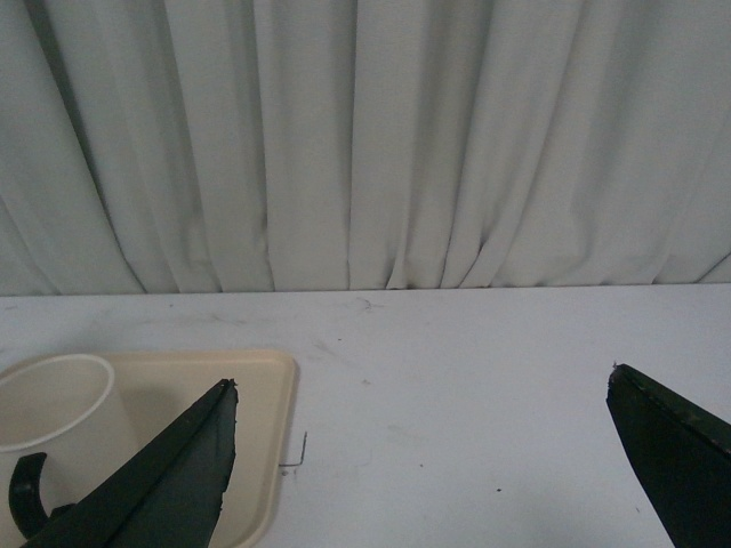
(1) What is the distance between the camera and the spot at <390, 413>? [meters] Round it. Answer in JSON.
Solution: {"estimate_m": 0.44}
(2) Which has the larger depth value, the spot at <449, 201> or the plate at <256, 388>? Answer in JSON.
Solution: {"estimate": "spot at <449, 201>"}
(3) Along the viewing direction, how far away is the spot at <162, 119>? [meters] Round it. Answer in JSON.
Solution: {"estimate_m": 0.47}
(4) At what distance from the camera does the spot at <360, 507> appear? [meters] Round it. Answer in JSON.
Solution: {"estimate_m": 0.35}
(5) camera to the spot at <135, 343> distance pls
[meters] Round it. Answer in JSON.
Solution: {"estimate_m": 0.53}
